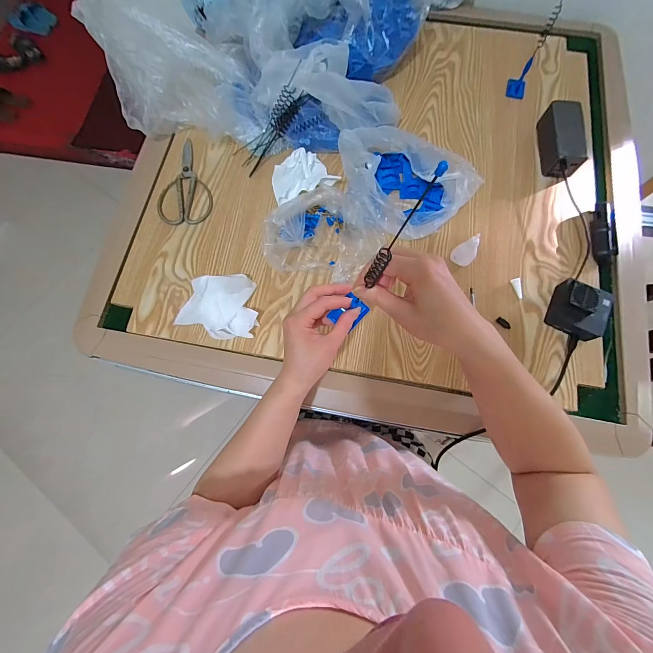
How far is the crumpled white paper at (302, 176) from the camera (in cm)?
58.0
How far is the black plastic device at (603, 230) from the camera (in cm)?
54.6
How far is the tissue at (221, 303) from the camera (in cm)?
50.6
